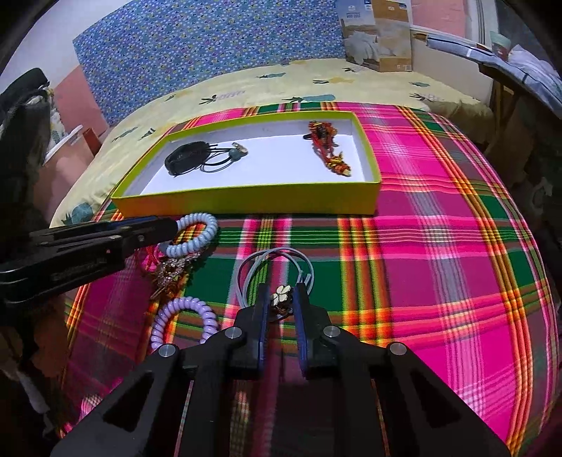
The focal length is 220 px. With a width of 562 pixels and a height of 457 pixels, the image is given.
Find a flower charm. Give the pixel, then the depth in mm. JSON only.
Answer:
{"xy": [283, 294], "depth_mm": 126}

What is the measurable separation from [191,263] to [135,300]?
0.062 m

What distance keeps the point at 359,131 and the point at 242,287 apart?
0.194m

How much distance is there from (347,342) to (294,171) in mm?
178

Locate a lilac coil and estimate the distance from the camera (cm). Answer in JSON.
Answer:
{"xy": [183, 316], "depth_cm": 13.4}

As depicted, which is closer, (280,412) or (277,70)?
(280,412)

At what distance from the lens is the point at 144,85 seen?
914 millimetres

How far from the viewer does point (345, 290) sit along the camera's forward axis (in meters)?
0.132

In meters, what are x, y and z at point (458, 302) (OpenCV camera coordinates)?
(0.125, 0.047, 0.107)

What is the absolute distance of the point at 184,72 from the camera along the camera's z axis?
96.2cm

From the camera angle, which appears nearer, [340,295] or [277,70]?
[340,295]

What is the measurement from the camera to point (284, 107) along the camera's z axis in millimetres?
339

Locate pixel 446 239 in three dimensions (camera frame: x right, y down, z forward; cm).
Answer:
(13.8, 0.2, 13.9)

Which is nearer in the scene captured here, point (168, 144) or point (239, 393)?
point (239, 393)

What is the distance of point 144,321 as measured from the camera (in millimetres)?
134

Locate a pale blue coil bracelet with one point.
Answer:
[197, 232]

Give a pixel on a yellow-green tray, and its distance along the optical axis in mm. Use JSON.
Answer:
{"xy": [246, 202], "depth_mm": 172}

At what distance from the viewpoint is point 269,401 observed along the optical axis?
9.6 cm

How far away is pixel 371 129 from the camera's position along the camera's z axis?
25.7 centimetres

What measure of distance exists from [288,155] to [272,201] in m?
0.093

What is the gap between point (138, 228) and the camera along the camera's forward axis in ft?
0.419
